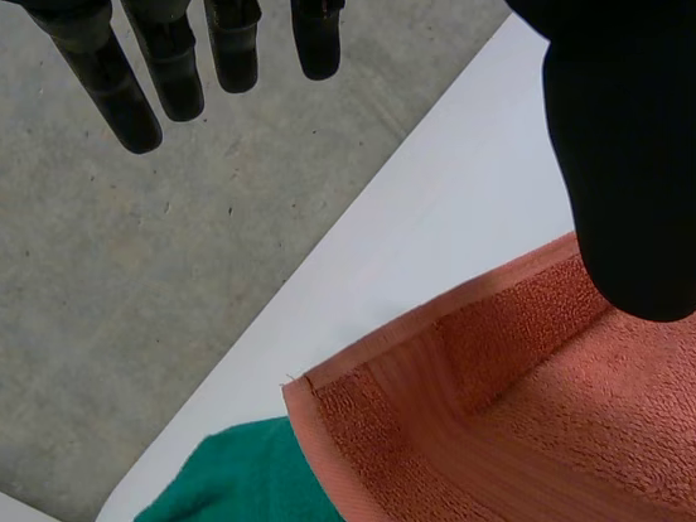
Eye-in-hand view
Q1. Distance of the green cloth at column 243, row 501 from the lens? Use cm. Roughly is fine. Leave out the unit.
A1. 29

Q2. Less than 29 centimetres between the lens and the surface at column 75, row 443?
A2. No

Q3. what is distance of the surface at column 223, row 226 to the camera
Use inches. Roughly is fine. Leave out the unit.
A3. 21

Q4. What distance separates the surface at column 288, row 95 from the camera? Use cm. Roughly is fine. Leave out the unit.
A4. 54

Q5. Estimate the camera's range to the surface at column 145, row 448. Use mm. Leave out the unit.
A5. 539

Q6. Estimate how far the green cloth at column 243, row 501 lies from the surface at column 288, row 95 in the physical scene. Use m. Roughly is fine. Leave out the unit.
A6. 0.41

